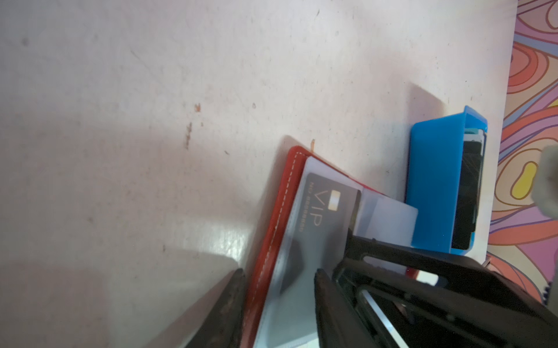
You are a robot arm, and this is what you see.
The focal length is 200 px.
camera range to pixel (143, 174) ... 0.070 m.
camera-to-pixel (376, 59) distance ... 0.146 m.
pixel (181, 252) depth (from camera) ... 0.080 m.
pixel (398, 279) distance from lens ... 0.091 m.
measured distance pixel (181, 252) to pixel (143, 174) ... 0.033 m.
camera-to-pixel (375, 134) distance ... 0.154 m.
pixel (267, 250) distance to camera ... 0.096 m.
